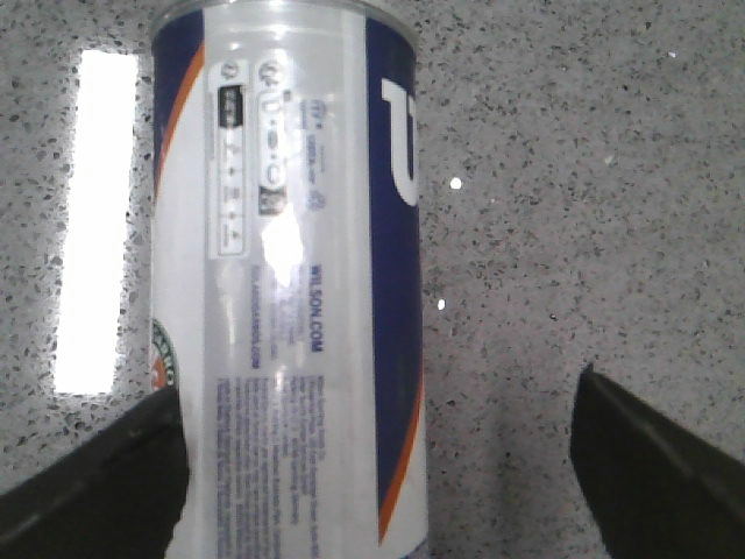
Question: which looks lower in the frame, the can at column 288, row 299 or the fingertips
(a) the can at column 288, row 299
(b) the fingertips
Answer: (b) the fingertips

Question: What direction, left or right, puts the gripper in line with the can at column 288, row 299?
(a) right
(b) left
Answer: (b) left

